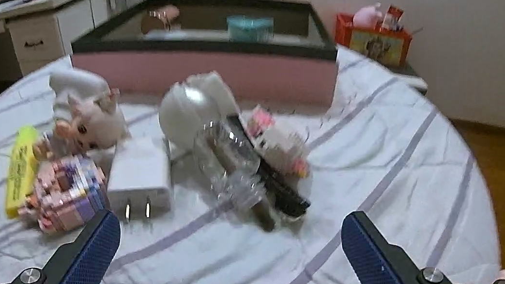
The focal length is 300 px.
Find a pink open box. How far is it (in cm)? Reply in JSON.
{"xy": [203, 66], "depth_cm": 27.9}
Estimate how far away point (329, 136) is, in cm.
24.1
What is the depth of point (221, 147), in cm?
19.2
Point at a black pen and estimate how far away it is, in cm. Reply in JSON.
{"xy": [273, 169], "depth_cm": 18.3}
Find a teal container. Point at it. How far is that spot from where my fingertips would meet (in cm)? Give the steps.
Where the fingertips would meet: pixel (230, 216), depth: about 12.9 cm
Teal container: pixel (250, 28), depth: about 37.7 cm
Forward = object depth - fingertip depth = 37.7 - 12.9 = 24.8 cm
Right of the fingertips: about 2.8 cm
Down from the fingertips: about -17.6 cm
Straight-line distance = sqrt(forward^2 + right^2 + down^2) = sqrt(24.8^2 + 2.8^2 + (-17.6)^2) = 30.5 cm
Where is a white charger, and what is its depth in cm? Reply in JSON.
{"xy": [141, 172], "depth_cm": 18.1}
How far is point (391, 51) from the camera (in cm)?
113.6
